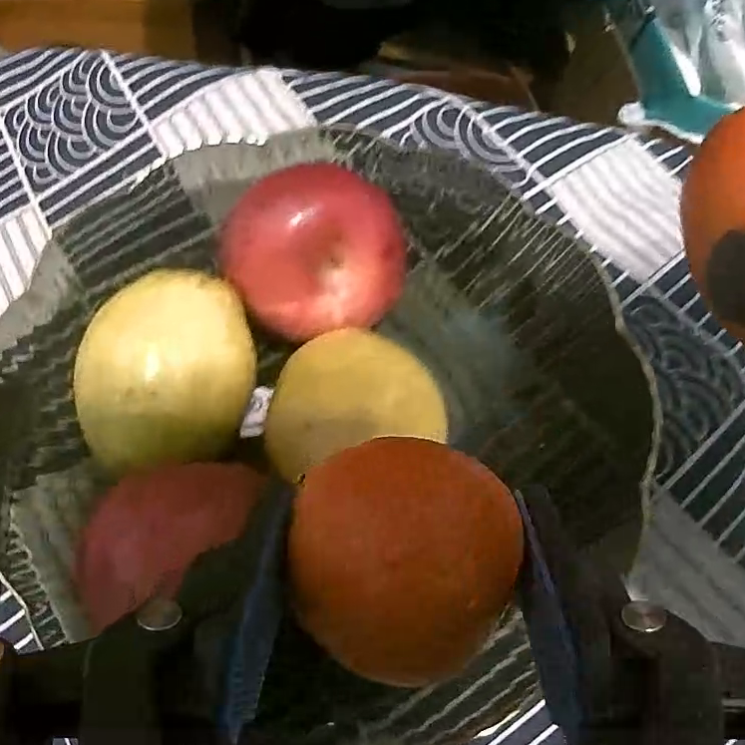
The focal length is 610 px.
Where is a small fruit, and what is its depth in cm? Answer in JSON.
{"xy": [348, 385], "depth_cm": 19.0}
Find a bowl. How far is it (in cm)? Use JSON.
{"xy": [509, 309], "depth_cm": 26.4}
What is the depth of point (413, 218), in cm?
27.7
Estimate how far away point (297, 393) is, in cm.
18.9
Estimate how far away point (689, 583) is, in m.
0.203
